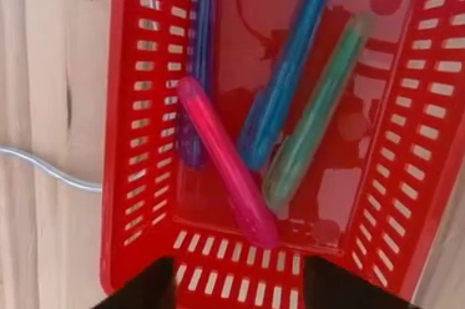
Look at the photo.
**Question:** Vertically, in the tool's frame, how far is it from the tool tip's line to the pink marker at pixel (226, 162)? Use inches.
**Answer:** Up by 0.5 in

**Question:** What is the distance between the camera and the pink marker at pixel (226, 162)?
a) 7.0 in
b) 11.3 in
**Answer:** a

